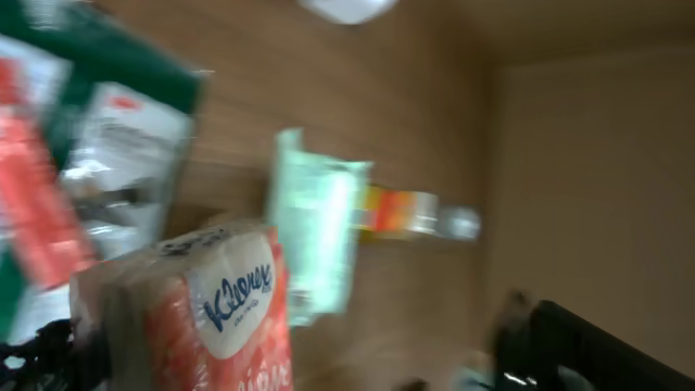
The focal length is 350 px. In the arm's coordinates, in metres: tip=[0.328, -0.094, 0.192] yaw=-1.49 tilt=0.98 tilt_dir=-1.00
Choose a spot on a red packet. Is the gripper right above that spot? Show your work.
Red packet: at (51, 244)
Going straight down, the gripper lands at: (286, 302)
Gap right in the image ≈ -0.023 m
Gap up in the image ≈ 0.002 m
Image right, in the arm's axes = (cos(yaw), sin(yaw)) = (cos(-1.49), sin(-1.49)) = (0.081, -0.997)
Image up, in the arm's axes = (-sin(yaw), cos(yaw)) = (0.997, 0.081)
Move = gap right × image right + gap up × image up = -0.023 × (0.081, -0.997) + 0.002 × (0.997, 0.081) = (0.000, 0.023) m
Goal = tip + move = (0.328, -0.094) + (0.000, 0.023) = (0.328, -0.071) m
Distance to move = √(0.000² + 0.023²) = 0.023 m
Lined up (within 0.02 m)? 0.023 ≥ 0.02, so no
